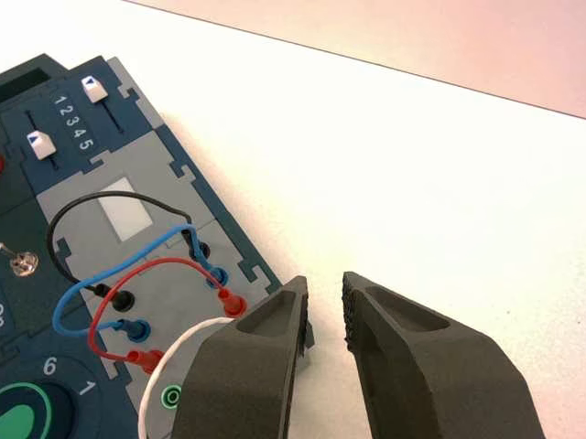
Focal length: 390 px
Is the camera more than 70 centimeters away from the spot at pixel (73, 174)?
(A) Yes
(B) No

B

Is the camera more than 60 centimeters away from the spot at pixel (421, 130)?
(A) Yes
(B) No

B

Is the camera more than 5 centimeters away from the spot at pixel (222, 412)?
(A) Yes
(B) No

A

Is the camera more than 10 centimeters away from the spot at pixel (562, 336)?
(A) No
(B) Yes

B

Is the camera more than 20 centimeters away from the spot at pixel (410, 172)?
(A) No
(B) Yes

B

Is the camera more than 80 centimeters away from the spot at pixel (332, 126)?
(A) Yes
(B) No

B

